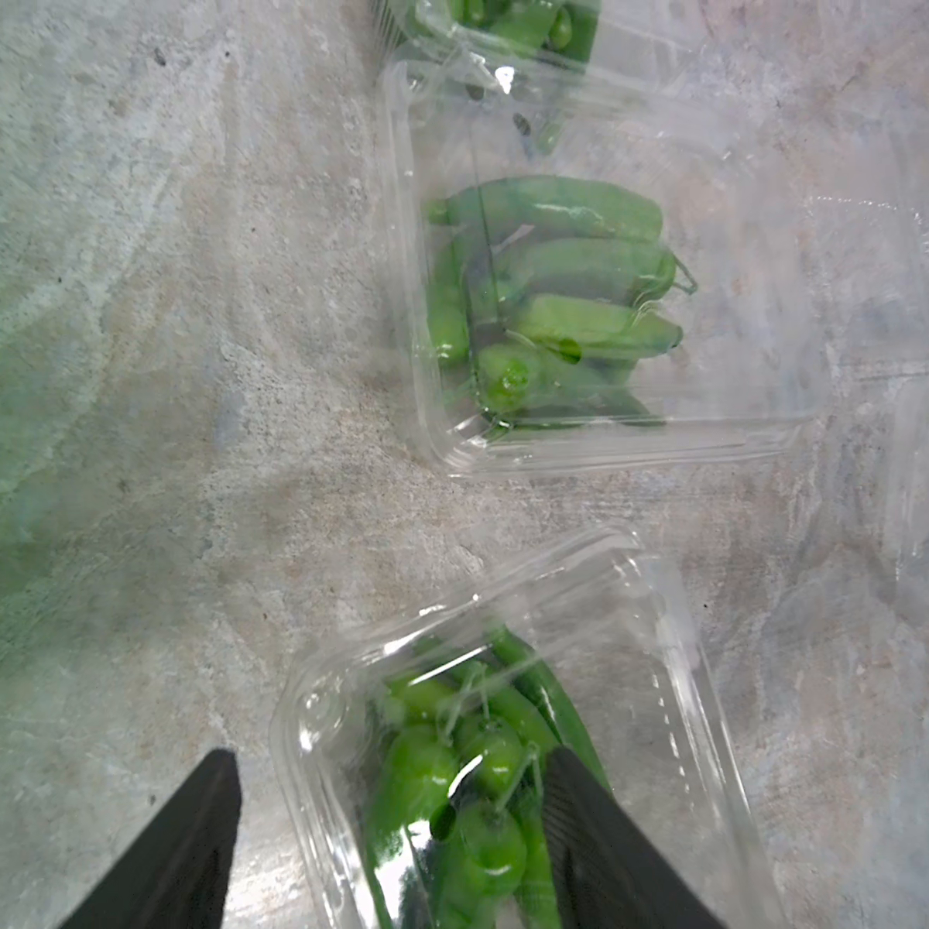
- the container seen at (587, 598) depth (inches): 9.1
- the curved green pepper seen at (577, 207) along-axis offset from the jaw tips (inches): 6.6
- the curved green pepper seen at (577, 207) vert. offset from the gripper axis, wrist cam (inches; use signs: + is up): 3.3
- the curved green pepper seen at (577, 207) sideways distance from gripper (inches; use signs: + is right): 2.9
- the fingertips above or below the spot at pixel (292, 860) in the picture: above
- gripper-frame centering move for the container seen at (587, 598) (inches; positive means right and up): (3.4, -2.5)
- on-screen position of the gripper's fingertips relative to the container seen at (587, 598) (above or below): below
